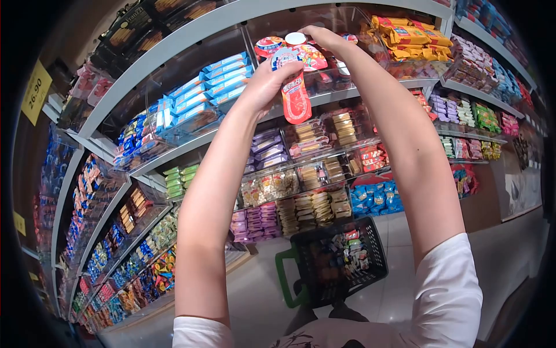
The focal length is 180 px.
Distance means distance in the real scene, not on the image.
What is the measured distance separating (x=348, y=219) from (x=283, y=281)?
65.3cm

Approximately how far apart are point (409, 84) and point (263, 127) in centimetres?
58.9

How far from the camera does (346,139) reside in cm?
60.9

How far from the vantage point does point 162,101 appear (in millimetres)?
376

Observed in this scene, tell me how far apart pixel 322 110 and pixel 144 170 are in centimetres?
78.8

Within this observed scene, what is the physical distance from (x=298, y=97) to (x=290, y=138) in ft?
1.259

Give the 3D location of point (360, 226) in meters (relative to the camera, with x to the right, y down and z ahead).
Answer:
(0.531, 0.345, 1.130)

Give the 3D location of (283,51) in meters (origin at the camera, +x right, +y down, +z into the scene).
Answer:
(-0.002, -0.191, 0.222)

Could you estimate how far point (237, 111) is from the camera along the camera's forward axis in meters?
0.236

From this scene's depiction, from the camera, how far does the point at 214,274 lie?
0.653 feet

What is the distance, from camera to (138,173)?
0.564 metres

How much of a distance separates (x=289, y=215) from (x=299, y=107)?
948mm

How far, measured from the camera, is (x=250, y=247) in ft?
4.538

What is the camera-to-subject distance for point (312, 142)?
2.009ft

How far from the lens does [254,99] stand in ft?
0.770

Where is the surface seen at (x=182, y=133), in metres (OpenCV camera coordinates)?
(-0.274, -0.118, 0.411)

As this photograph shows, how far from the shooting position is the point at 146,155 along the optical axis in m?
0.433
